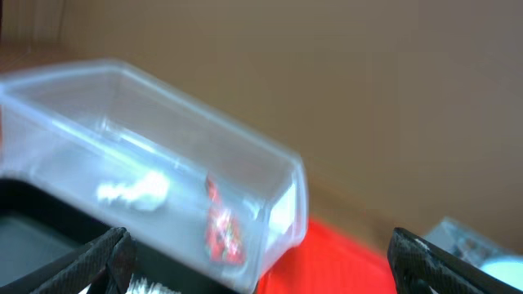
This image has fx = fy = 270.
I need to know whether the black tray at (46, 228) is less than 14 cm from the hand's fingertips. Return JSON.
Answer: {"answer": false}
